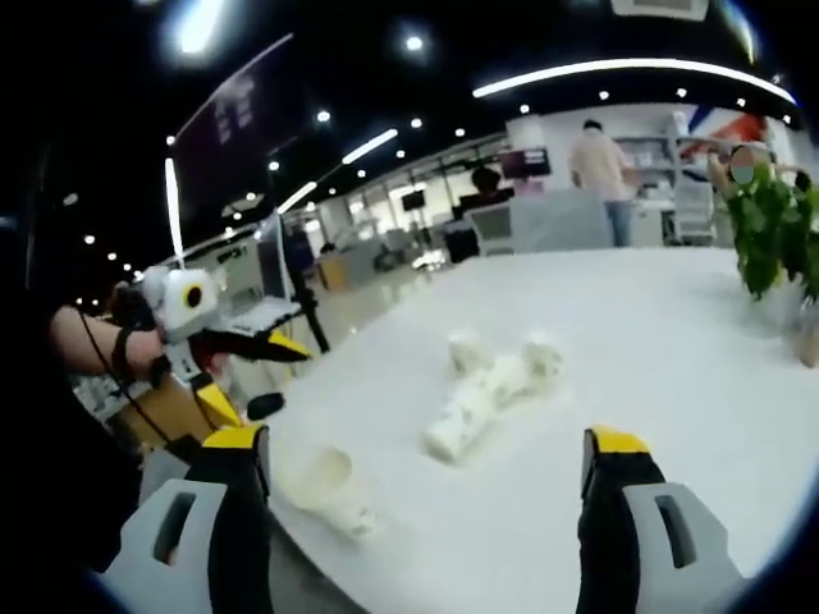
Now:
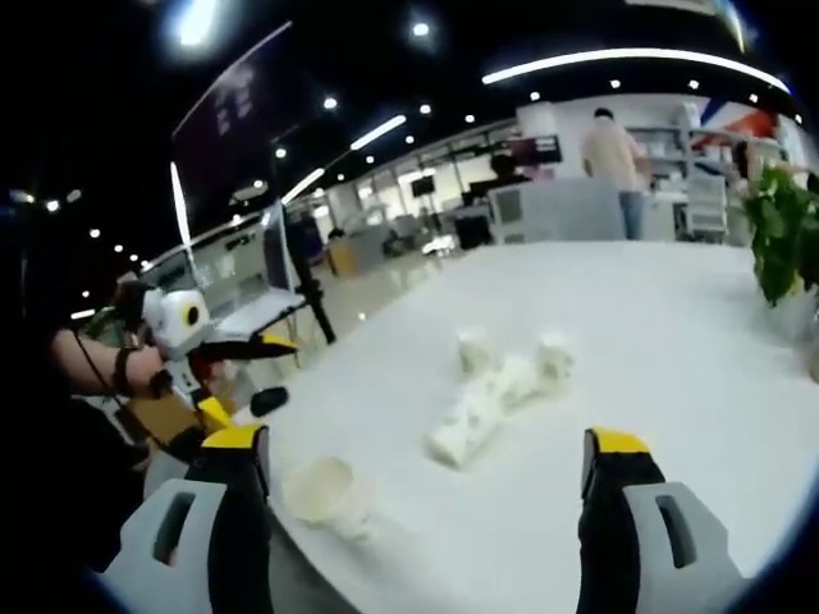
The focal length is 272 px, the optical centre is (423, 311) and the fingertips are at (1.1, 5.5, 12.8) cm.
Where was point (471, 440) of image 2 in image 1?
[466, 435]
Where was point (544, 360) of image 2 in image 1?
[533, 358]
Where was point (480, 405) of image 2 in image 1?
[473, 403]
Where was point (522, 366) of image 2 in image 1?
[512, 365]
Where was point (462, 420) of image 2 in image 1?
[456, 415]
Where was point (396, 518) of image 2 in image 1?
[393, 514]
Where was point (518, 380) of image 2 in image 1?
[509, 378]
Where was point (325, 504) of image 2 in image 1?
[325, 492]
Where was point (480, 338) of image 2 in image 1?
[471, 340]
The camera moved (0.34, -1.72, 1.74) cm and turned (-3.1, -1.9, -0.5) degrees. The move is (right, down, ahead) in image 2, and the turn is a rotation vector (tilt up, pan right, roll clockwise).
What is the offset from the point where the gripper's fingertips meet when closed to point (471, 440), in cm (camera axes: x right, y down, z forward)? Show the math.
Match in image 1: (466, 435)
Lens distortion: too large to triangulate
Depth by eye ≈ 26.8 cm
Right of the camera ≈ 5.2 cm
Down from the camera ≈ 14.0 cm
From the fingertips = (right, down, depth) − fingertips = (5.2, 14.0, 26.8) − (1.1, 5.5, 12.8) = (4.1, 8.5, 14.0) cm
Between the fingers? no
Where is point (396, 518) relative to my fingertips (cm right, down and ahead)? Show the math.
Match in image 1: (393, 514)
Lens distortion: too large to triangulate
Depth by eye ≈ 22.5 cm
Right of the camera ≈ -2.9 cm
Down from the camera ≈ 22.0 cm
From the fingertips = (right, down, depth) − fingertips = (-2.9, 22.0, 22.5) − (1.1, 5.5, 12.8) = (-4.0, 16.5, 9.7) cm
Between the fingers? no
